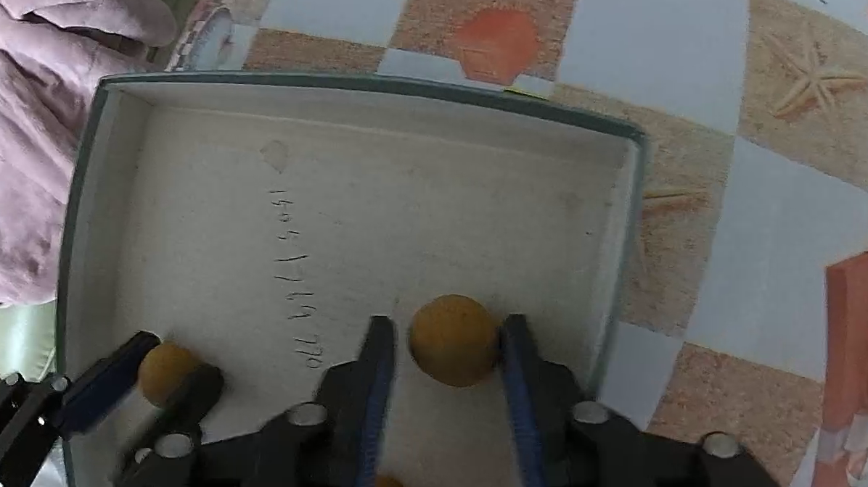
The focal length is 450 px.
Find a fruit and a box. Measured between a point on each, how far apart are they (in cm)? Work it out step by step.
Fruit: pixel (455, 341), depth ≈ 11.0 cm
Box: pixel (341, 86), depth ≈ 11.6 cm
Offset in the image plane ≈ 7.4 cm
Depth offset = 11.6 - 11.0 = 0.6 cm
Straight-line distance = √(offset in the image plane² + depth offset²) = √(7.4² + 0.6²) = 7.4 cm
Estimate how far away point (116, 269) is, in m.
0.165
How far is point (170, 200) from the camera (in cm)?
16.3
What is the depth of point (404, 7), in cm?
15.7
